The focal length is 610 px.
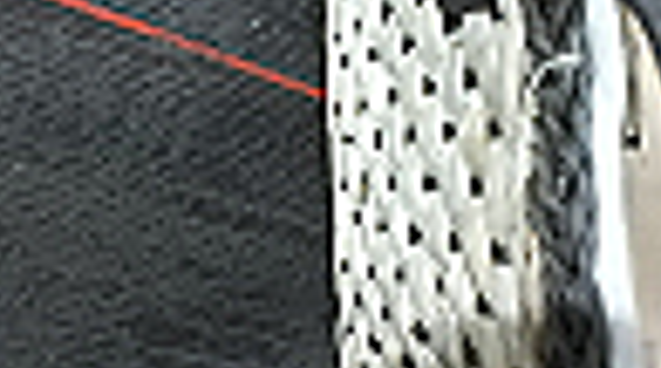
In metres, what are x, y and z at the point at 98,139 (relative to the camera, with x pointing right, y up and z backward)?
(-0.093, 0.018, -0.262)

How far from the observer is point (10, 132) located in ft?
0.83

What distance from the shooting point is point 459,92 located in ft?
0.55

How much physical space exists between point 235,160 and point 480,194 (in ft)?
0.46

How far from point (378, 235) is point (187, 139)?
95 millimetres

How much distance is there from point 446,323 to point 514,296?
4.1cm

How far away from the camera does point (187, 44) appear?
271 mm

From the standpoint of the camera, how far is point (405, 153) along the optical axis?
0.20 meters

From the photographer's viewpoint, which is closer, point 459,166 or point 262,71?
point 459,166

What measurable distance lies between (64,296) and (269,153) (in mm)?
98

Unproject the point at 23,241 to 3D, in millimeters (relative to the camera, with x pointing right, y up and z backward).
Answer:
(-117, -22, -255)

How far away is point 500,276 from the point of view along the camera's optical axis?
0.15 metres

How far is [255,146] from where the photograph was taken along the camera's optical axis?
27.9 cm

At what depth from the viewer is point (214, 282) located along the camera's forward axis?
0.900 ft

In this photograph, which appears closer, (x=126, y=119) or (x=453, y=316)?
(x=453, y=316)

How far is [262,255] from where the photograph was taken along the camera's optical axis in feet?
0.92

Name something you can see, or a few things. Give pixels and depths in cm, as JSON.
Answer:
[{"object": "woven basket", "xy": [432, 166], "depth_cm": 18.7}, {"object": "carpet floor", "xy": [71, 187], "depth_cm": 26.0}]
